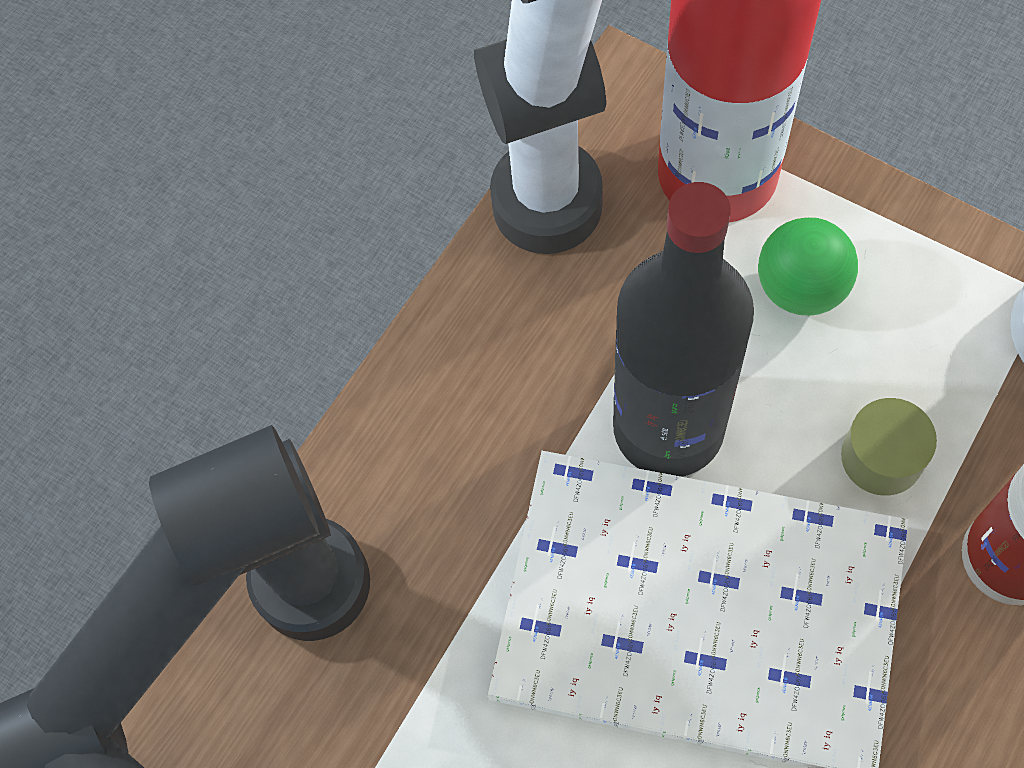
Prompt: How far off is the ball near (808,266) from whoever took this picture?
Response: about 93.4 cm

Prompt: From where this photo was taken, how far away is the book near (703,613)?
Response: about 90.0 cm

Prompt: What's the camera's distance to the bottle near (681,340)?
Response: about 76.3 cm

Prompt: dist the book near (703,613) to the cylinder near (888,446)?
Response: about 16.0 cm

